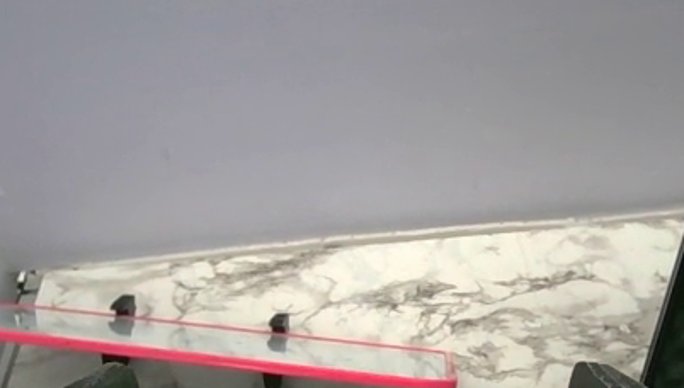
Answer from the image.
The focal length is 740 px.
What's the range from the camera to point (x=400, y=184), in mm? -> around 765 mm
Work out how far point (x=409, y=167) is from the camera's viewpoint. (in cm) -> around 75.2 cm
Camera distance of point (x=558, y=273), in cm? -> around 73.9 cm
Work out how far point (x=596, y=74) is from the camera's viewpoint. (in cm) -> around 68.5 cm
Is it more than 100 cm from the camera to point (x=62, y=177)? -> no
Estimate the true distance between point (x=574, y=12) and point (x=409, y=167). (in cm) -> around 21.4 cm
